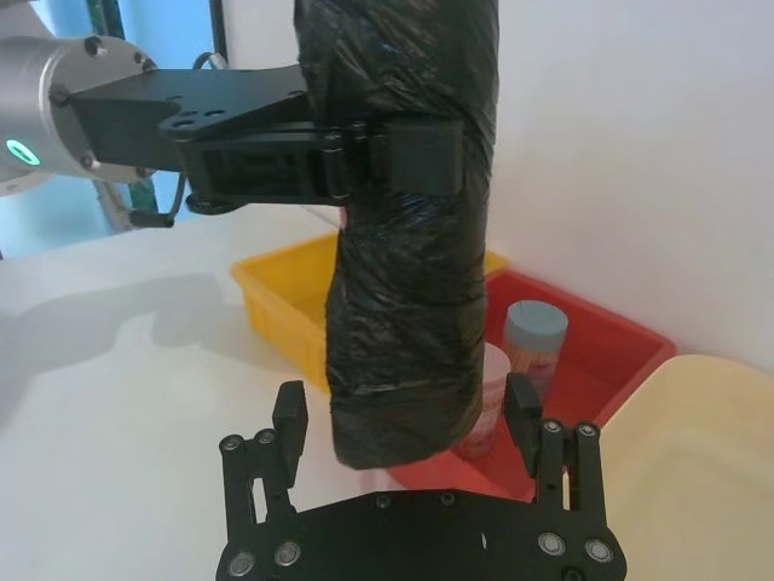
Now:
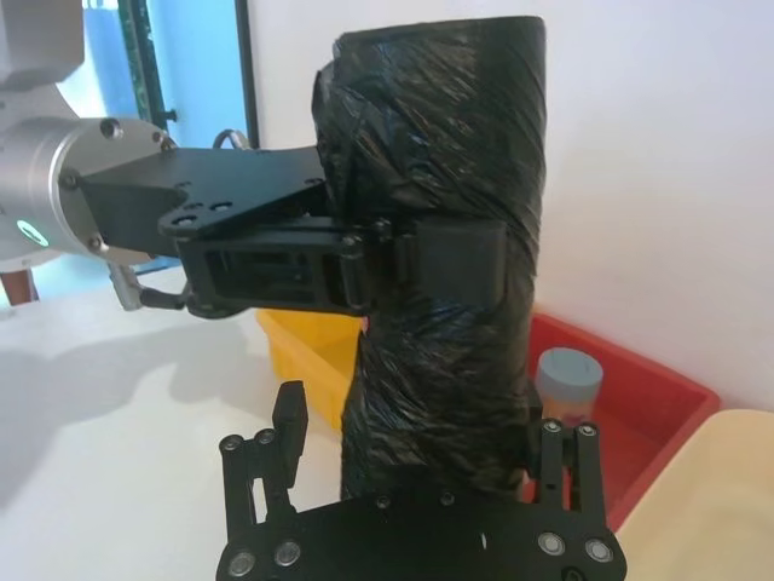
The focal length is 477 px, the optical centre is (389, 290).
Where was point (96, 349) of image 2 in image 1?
[68, 301]
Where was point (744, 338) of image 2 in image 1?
[697, 289]
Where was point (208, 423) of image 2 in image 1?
[188, 372]
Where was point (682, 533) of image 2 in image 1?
[632, 465]
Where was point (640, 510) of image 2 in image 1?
hidden
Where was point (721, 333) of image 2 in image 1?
[676, 285]
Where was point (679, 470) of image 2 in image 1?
[631, 407]
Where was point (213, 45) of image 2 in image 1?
out of view
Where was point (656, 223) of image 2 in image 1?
[622, 179]
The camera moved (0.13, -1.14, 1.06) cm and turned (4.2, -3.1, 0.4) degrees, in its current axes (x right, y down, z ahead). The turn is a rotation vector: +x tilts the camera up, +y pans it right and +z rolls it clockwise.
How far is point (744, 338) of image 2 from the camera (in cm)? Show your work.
Same point in image 1: (697, 289)
Lens distortion: small
Without the rotation = (697, 289) rotated by (-4.2, 3.1, -0.4) degrees = (736, 322)
Disparity in y = 322 - 338 = -16 px
Pixels from centre = 322 - 290 = 32 px
Depth = (focal length · move down - pixels from centre · move ahead) / disparity = (477 · (-1.14) - 32 · 1.06) / (-16) = (-543.78 - 33.92) / (-16) = -577.7 / (-16) = 36.1 cm
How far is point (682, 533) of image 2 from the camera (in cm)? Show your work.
Same point in image 1: (632, 465)
Lens distortion: small
Without the rotation = (632, 465) rotated by (-4.2, 3.1, -0.4) degrees = (675, 510)
Disparity in y = 510 - 533 = -23 px
Pixels from centre = 510 - 290 = 220 px
Depth = (focal length · move down - pixels from centre · move ahead) / disparity = (477 · (-1.14) - 220 · 1.06) / (-23) = (-543.78 - 233.2) / (-23) = -776.98 / (-23) = 33.8 cm
